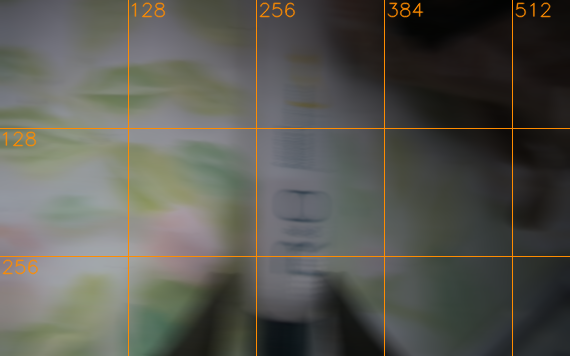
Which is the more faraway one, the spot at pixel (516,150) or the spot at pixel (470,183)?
spot at pixel (470,183)
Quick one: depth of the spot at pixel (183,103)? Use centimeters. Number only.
9.7
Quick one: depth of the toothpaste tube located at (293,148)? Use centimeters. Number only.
8.8
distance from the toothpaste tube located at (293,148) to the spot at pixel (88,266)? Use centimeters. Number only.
10.6
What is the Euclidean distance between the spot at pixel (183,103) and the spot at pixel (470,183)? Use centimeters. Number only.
15.6
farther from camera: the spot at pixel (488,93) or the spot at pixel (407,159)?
spot at pixel (407,159)
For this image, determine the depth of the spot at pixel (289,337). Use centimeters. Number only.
7.7
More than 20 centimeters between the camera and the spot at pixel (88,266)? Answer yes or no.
no
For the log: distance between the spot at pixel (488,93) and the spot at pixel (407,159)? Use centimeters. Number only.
4.0
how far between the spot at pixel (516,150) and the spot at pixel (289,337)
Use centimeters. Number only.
12.4
